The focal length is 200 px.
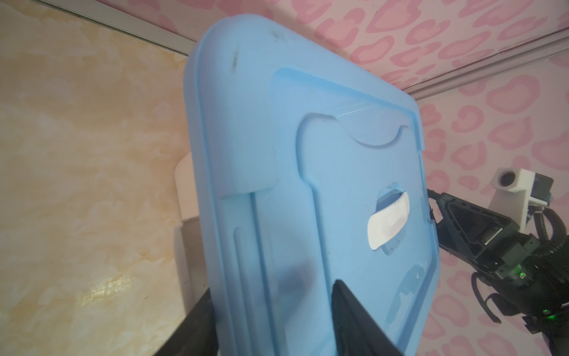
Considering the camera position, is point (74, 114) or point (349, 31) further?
point (349, 31)

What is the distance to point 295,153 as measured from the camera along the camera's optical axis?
3.84 inches

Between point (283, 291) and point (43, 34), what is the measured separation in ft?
0.91

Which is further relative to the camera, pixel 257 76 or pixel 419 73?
pixel 419 73

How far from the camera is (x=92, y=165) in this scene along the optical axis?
0.19 m

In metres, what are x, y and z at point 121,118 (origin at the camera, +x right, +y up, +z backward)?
(-0.160, 0.057, -0.205)

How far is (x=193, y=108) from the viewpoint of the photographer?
7.0 cm

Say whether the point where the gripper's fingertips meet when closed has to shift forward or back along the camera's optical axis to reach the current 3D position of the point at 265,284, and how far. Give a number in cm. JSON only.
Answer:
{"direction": "back", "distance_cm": 1.8}

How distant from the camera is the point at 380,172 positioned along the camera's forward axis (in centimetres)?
16.6

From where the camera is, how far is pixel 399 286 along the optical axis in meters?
0.18

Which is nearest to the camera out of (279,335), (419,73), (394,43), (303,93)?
(279,335)

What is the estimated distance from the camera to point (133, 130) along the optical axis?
0.692 ft

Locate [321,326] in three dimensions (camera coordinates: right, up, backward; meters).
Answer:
(0.022, -0.069, -0.098)

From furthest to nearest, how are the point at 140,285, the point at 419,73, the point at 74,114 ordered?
1. the point at 419,73
2. the point at 140,285
3. the point at 74,114

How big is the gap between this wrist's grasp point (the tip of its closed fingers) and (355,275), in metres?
0.06

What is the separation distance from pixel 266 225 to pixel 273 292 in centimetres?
2.4

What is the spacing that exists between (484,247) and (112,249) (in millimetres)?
425

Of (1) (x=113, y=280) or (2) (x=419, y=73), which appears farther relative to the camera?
(2) (x=419, y=73)

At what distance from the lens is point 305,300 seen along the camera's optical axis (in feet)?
0.31

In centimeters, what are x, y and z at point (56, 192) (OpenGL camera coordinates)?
(-18.8, -1.1, -17.0)

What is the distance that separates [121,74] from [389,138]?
0.28m

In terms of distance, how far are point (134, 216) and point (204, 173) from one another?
18.6cm

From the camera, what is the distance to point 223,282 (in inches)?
2.77

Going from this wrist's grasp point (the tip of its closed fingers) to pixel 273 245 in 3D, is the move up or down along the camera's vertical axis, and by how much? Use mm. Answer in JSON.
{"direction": "up", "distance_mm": 25}

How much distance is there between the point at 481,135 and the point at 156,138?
64.5 centimetres

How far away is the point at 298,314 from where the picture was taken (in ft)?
0.29

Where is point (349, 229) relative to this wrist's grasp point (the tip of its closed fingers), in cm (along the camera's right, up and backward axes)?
(4.7, 2.0, -3.2)
